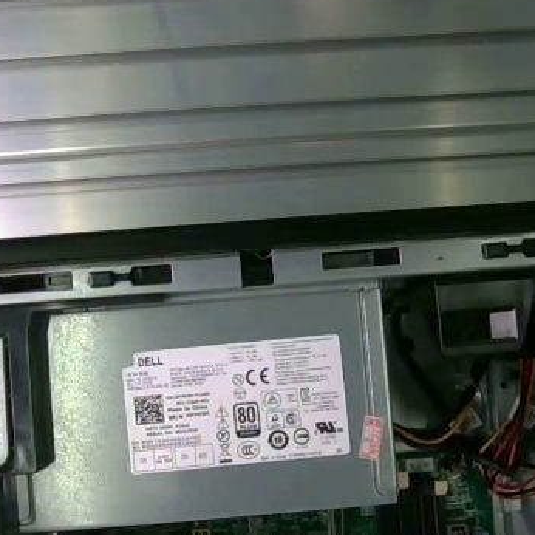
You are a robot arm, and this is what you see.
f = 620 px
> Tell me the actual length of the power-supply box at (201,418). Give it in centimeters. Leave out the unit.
11.7
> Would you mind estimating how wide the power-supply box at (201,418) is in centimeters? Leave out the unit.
7.6
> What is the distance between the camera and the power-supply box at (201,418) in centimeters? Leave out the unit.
21.4
